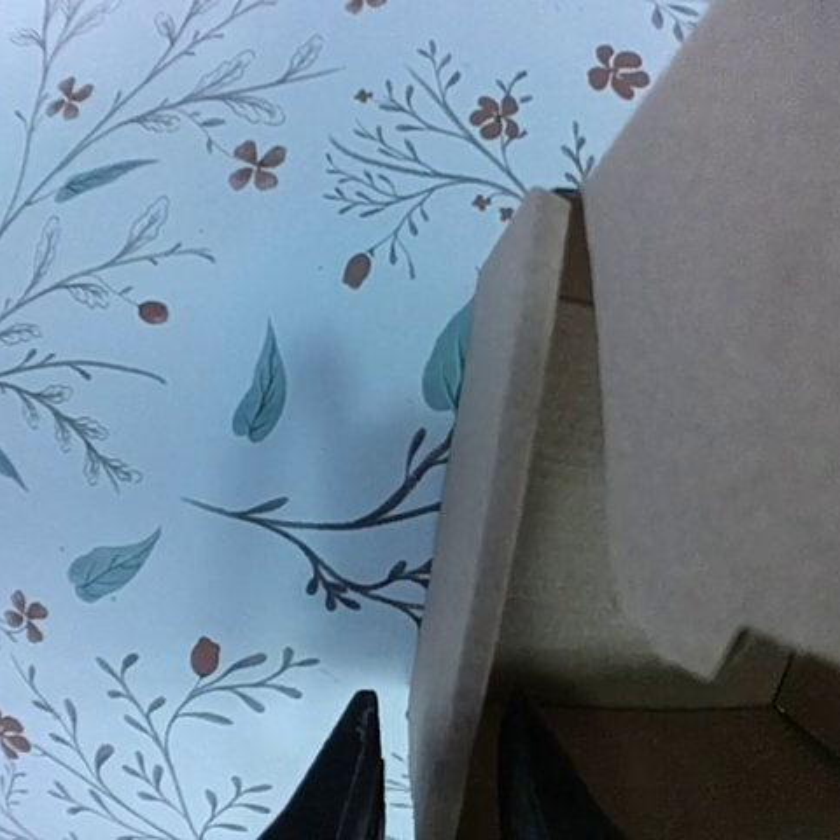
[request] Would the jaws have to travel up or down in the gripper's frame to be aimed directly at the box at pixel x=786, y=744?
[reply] Down
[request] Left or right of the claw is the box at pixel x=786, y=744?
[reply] Right
